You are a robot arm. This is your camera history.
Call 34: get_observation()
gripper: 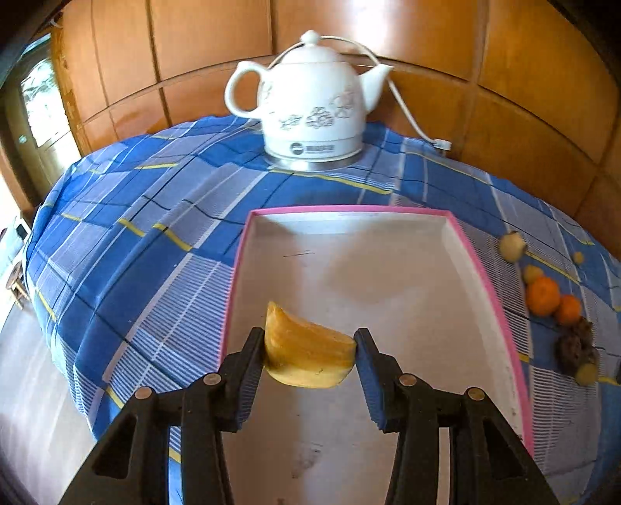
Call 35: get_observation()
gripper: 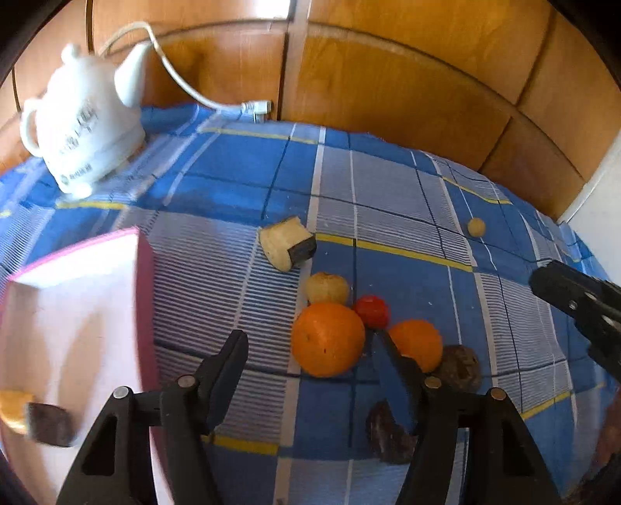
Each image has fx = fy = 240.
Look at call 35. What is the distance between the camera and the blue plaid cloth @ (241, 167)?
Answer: 223 mm
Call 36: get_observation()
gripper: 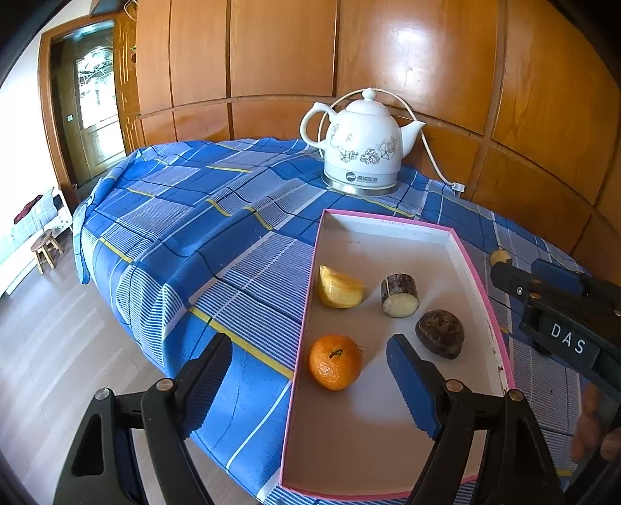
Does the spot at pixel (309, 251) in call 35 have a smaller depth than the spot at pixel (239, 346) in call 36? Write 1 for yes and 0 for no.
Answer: 1
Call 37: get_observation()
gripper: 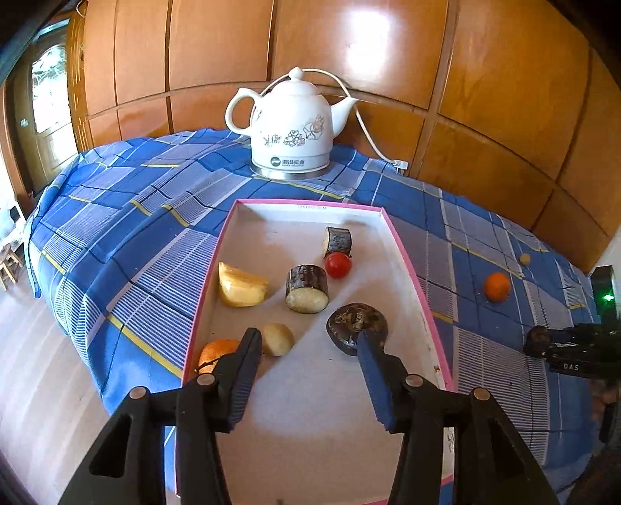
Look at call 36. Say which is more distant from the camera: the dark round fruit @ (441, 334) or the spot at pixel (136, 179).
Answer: the spot at pixel (136, 179)
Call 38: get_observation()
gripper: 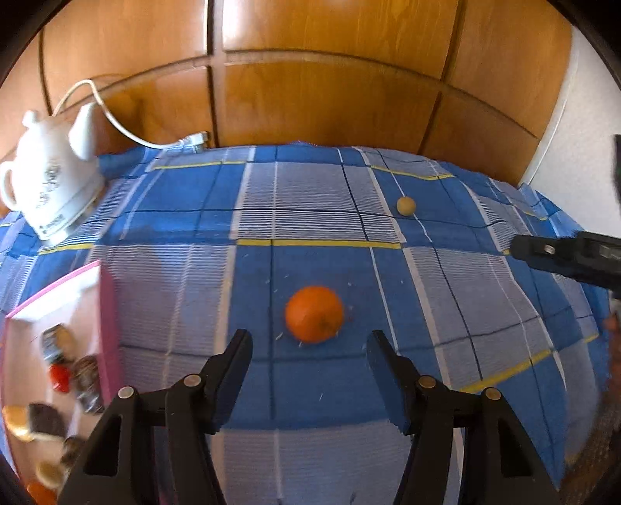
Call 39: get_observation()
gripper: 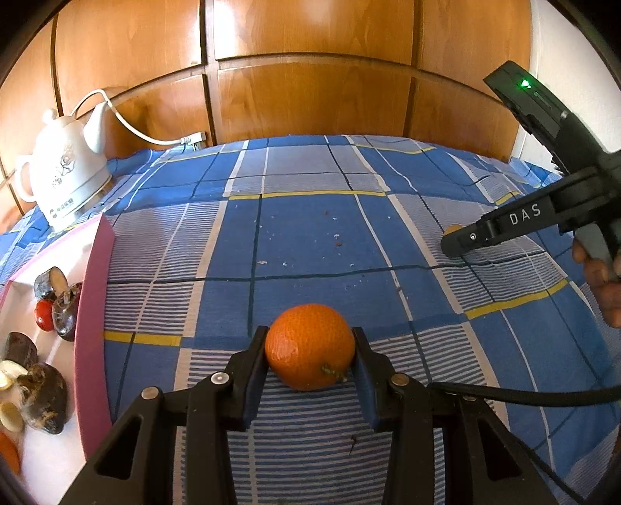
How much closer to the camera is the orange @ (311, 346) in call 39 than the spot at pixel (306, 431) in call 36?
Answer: 57 mm
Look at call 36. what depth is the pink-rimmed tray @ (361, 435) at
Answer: 142 mm
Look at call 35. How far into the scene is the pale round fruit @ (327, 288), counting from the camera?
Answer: 146 mm
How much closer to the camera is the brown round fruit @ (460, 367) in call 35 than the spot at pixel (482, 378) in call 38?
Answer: 30 mm
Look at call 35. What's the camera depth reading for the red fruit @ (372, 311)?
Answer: 143 mm
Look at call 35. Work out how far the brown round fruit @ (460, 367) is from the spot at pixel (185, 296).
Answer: 190 mm
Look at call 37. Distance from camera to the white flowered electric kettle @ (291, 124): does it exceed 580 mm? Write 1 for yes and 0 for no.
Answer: 0
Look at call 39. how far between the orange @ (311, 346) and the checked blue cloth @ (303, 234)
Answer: 119 mm
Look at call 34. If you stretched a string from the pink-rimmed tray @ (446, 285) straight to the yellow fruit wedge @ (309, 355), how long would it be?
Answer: 145 mm
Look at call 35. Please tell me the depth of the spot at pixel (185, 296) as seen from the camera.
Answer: 145 mm
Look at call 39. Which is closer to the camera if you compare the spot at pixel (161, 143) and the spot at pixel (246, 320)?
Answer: the spot at pixel (246, 320)
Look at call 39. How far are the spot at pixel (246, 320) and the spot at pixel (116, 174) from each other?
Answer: 440 mm
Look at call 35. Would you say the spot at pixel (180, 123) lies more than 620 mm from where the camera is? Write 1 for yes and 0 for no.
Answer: 0
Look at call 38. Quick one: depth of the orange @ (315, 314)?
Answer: 149 mm
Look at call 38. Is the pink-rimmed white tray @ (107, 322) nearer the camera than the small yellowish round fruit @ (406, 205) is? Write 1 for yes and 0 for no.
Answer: 1
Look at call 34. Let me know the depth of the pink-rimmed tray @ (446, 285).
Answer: 179 mm
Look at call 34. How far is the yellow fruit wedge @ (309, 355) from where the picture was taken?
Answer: 97 mm
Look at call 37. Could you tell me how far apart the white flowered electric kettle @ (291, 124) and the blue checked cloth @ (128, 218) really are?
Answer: 288 mm
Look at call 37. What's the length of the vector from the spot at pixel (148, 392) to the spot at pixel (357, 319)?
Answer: 149 mm
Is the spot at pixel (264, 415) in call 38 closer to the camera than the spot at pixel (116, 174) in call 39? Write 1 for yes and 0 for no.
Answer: 1
